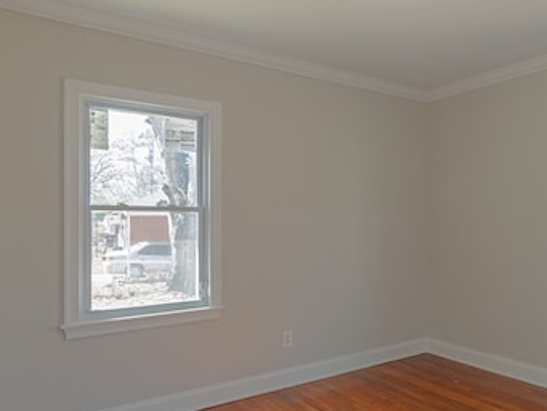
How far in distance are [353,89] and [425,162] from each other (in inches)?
44.1

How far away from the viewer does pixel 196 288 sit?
3674mm

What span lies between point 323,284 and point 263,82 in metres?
1.75

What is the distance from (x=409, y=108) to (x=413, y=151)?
1.42 ft

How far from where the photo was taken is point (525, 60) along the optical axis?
3719 millimetres

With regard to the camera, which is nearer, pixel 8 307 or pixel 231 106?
pixel 8 307

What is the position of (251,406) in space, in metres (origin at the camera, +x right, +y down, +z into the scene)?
(-0.14, 1.46, 3.54)

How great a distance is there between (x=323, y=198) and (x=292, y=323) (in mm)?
1089

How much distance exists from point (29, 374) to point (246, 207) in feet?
5.66

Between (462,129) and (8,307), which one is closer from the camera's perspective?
(8,307)

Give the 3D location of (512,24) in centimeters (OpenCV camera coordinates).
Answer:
(160, -121, 307)

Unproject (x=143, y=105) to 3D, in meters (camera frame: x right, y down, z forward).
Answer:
(-0.84, -0.67, 3.48)

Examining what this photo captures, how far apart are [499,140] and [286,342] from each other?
8.32ft

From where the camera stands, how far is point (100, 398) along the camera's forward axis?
326 centimetres

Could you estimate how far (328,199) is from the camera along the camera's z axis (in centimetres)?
421

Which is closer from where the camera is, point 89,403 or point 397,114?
point 89,403

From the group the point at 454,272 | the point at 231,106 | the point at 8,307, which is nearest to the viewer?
the point at 8,307

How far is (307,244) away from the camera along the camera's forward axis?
409cm

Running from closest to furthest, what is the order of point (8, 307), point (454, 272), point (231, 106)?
point (8, 307), point (231, 106), point (454, 272)

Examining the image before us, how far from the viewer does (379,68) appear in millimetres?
4123

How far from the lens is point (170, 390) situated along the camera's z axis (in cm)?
348

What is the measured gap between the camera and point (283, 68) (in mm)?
3987

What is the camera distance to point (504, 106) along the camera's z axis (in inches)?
157
